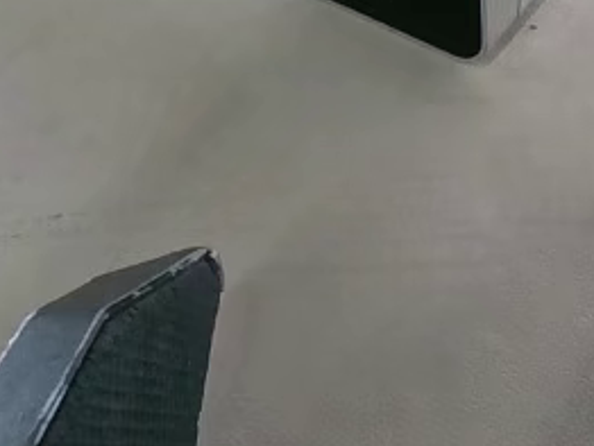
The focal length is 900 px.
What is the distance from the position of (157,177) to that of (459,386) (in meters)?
0.052

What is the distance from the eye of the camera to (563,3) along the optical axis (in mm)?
134

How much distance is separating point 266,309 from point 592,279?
40 mm

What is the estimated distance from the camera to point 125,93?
141mm

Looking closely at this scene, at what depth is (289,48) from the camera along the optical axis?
13.9cm

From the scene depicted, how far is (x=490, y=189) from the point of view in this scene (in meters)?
0.117

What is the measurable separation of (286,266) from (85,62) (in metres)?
0.053

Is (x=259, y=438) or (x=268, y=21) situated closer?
(x=259, y=438)

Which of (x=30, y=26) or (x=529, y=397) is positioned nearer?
(x=529, y=397)

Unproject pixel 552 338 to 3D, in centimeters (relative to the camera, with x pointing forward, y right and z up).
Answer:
(10.6, 3.1, -1.4)

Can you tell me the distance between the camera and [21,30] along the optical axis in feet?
0.503

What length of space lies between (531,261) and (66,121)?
72 mm

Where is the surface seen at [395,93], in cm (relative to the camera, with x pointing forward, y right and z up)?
(13.0, 1.5, 1.9)

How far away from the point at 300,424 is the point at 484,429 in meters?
0.021

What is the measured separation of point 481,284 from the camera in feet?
0.366

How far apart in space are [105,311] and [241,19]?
7.8 cm

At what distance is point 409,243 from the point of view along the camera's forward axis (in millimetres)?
115

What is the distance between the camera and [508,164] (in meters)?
0.119

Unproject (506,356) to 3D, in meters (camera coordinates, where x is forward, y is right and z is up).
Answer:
(0.106, 0.025, -0.016)

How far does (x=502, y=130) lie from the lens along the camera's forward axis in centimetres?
12.2

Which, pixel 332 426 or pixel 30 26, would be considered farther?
pixel 30 26
